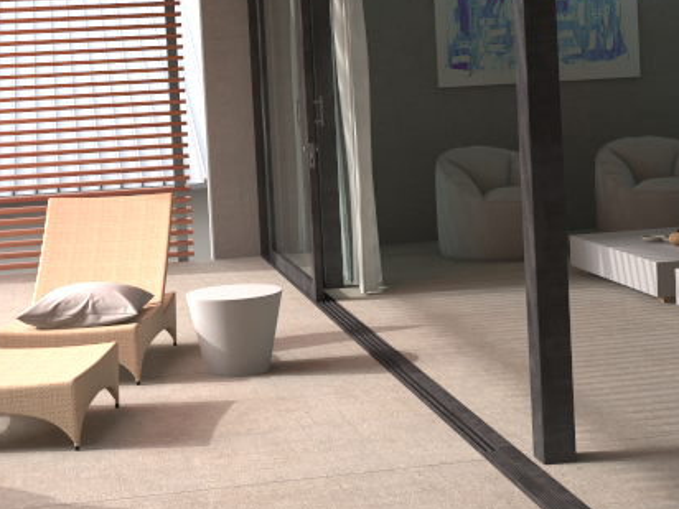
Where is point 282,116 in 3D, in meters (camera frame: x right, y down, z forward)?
(-0.39, -0.96, 10.04)

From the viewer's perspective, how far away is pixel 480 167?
10821 millimetres

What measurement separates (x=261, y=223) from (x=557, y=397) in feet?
21.0

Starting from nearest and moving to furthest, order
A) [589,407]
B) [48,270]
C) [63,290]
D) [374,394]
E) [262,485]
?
[262,485] < [589,407] < [374,394] < [63,290] < [48,270]

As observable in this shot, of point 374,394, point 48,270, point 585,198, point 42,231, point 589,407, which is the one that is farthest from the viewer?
point 585,198

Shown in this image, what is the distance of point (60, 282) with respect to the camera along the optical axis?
780 centimetres

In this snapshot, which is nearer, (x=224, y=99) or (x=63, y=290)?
(x=63, y=290)

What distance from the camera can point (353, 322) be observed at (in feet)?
27.5

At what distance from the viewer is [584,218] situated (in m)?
12.0

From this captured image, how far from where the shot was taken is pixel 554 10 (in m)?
5.12

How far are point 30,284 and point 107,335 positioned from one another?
12.5 ft

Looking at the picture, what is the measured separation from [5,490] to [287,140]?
4.83m

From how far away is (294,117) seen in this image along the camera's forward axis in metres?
9.55

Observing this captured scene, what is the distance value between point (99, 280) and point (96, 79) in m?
8.70

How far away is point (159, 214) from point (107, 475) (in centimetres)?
263

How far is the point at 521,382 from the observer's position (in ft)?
21.7

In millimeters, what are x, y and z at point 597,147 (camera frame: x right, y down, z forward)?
(2125, -884, 11952)

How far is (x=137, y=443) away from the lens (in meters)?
5.99

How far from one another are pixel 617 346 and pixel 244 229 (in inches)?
187

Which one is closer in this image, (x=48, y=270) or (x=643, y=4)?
(x=48, y=270)

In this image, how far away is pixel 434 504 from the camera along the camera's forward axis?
4987mm

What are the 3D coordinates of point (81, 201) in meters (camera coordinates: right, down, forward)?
(-1.42, -0.29, 8.06)
